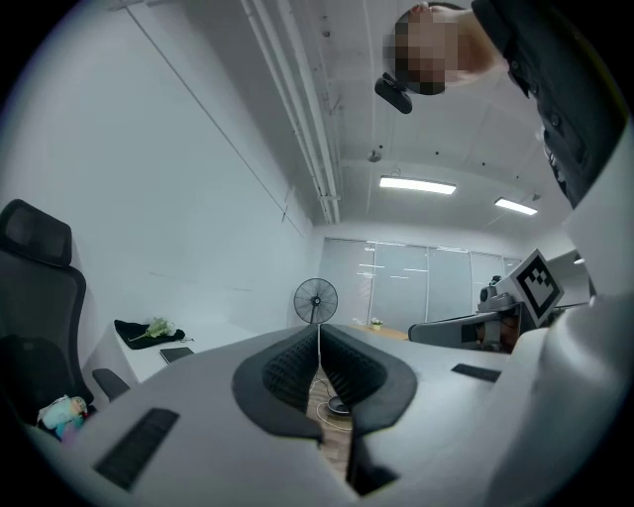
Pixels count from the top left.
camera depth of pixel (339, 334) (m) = 0.10
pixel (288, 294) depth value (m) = 2.32
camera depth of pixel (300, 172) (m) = 2.29
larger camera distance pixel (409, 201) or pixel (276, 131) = pixel (409, 201)
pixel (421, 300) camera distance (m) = 2.36
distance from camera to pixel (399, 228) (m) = 2.80
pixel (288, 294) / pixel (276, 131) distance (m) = 2.28
